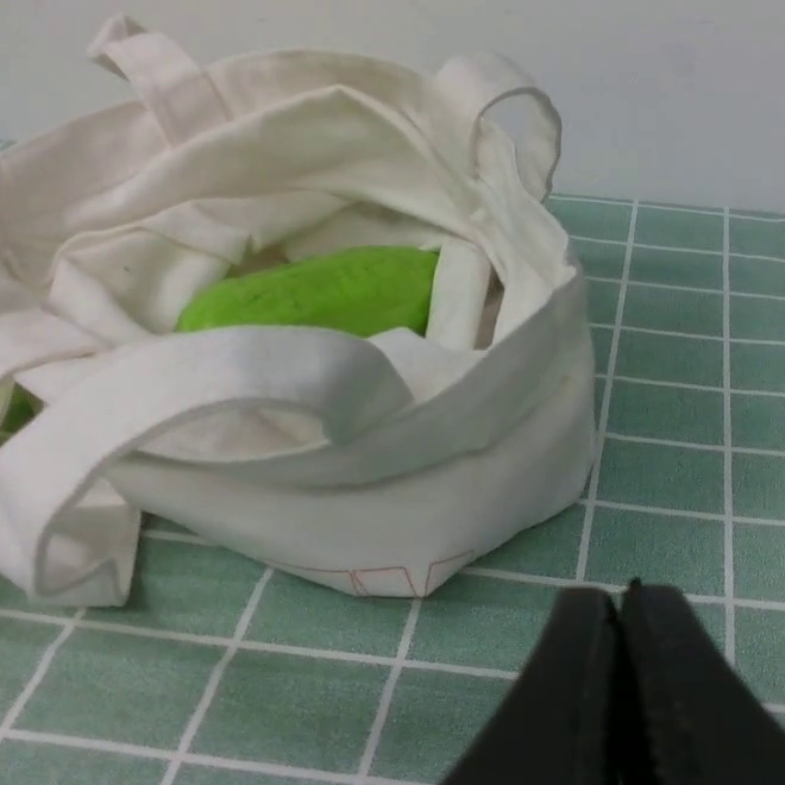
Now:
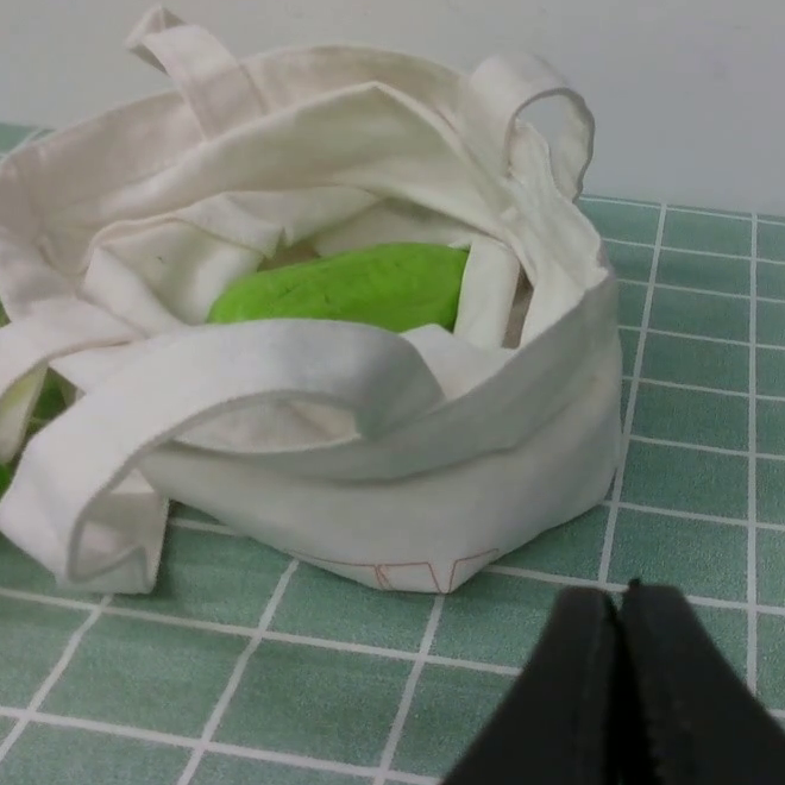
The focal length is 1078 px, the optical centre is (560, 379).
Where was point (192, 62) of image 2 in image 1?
[154, 70]
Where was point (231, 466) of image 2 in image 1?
[200, 476]
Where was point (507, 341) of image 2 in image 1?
[478, 343]
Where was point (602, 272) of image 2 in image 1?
[570, 271]
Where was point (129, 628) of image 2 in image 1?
[103, 641]
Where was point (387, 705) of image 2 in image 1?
[364, 711]
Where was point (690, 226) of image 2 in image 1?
[662, 223]
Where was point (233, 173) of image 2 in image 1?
[199, 180]
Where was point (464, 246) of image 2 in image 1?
[434, 248]
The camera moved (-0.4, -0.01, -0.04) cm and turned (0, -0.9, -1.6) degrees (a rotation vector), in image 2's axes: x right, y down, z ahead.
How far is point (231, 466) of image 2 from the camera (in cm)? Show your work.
In image 1: (200, 476)
Lens distortion: small
Corrected for the turn = (200, 476) rotated by (0, 0.9, 1.6) degrees = (216, 466)
Disparity in x = 216 − 231 = -15 px
Pixels from centre = 216 − 560 = -344 px
Depth = (focal length × move right − pixels from centre × move ahead) ÷ disparity = (1078 × (-0.4) − (-344) × (-0.04)) ÷ (-15) = (-431.2 − 13.76) ÷ (-15) = -444.96 ÷ (-15) = 29.7 cm
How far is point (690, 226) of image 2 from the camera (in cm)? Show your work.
In image 1: (662, 223)
Lens distortion: small
Corrected for the turn = (662, 223) rotated by (0, 0.9, 1.6) degrees = (683, 226)
Disparity in x = 683 − 690 = -7 px, too small to triangulate
Estimated depth ≈ 58.2 cm
